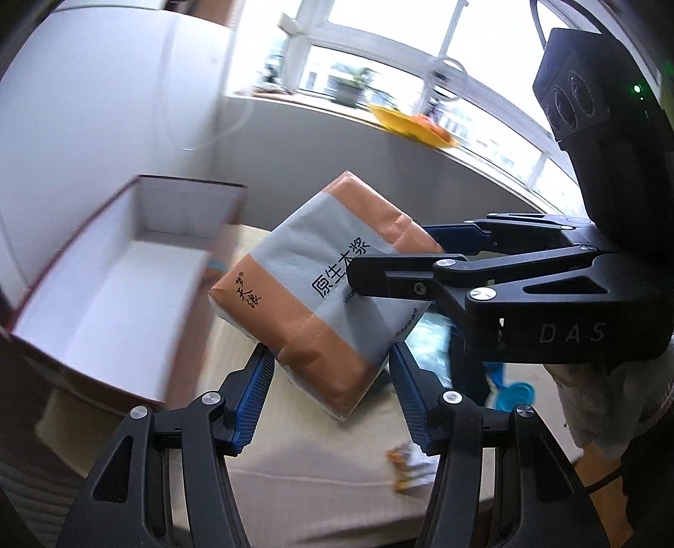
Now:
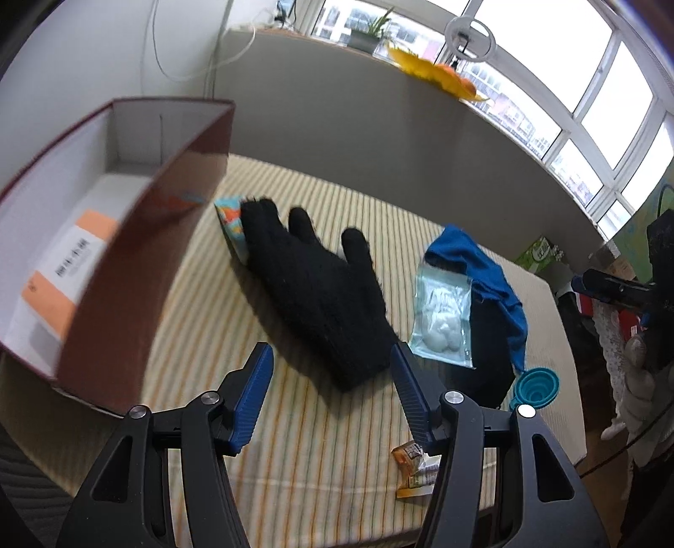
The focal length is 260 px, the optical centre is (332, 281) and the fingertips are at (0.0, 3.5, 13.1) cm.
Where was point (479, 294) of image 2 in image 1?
[456, 328]
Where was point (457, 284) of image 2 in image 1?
[437, 322]
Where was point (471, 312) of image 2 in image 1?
[449, 345]
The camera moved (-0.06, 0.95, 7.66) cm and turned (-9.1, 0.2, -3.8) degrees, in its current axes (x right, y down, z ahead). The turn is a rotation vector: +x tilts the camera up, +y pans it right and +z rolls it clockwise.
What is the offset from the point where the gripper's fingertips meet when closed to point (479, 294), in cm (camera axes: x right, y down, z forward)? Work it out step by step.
In image 1: (456, 328)
Lens distortion: too large to triangulate
Depth ≈ 29.5 cm
Right of the camera ≈ 18.8 cm
Down from the camera ≈ 1.6 cm
Offset = (right, down, depth) - fingertips = (18.8, 1.6, 29.5) - (0.0, 3.5, 13.1) = (18.8, -1.9, 16.4) cm
If I closed now, would that point be between the fingertips? no
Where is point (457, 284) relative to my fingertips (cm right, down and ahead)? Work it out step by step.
In image 1: (437, 322)
Lens distortion: too large to triangulate
Depth ≈ 28.3 cm
Right of the camera ≈ 14.8 cm
Down from the camera ≈ 0.3 cm
Offset = (right, down, depth) - fingertips = (14.8, 0.3, 28.3) - (0.0, 3.5, 13.1) = (14.8, -3.2, 15.2) cm
If I closed now, would that point be between the fingertips? no
